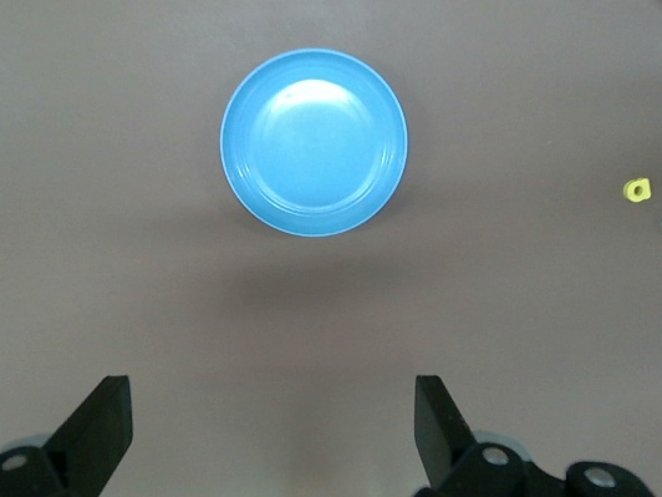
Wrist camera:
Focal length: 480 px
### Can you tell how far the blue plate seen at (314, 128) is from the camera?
Depth: 52.2 centimeters.

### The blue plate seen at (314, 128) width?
About 19.6 centimeters, judging by the image.

